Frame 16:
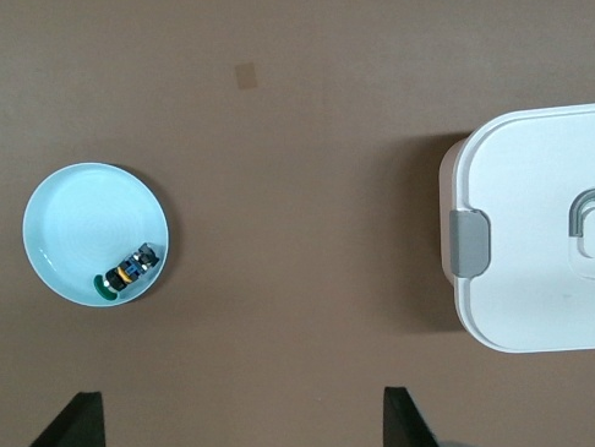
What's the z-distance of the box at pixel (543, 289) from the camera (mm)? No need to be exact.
I'd estimate 461 millimeters.

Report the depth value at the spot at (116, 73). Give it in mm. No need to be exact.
The depth is 567 millimeters.

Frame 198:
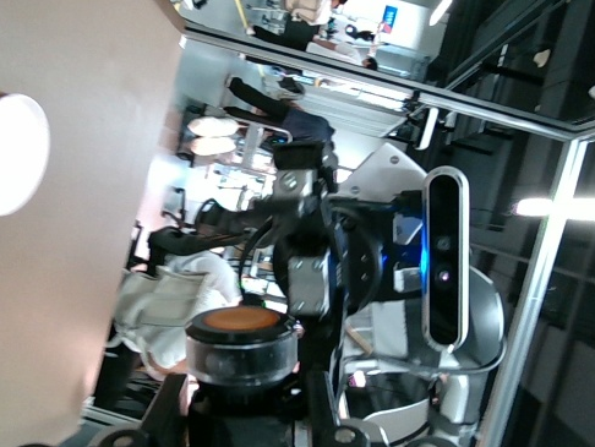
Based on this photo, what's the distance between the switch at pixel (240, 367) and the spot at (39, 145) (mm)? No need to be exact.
My estimate is 767 millimeters.

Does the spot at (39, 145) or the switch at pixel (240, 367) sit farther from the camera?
The spot at (39, 145) is deeper.

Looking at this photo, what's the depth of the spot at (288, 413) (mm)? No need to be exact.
The spot at (288, 413) sits about 152 millimeters away.

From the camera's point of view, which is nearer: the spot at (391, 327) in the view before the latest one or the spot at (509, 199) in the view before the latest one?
That's the spot at (509, 199) in the view before the latest one.

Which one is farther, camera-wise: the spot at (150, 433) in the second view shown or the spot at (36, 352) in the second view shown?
The spot at (36, 352) in the second view shown, I'd say.

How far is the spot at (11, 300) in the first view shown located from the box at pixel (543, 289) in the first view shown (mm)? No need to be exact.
Best guess: 635 millimeters.

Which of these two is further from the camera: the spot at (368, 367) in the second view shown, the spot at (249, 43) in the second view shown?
Farther: the spot at (249, 43) in the second view shown

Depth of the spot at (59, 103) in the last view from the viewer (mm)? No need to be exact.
830 millimeters from the camera.

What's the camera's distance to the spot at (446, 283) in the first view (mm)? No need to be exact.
The depth is 621 millimeters.

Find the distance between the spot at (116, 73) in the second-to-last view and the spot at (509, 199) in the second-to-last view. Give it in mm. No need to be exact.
The distance is about 463 millimeters.

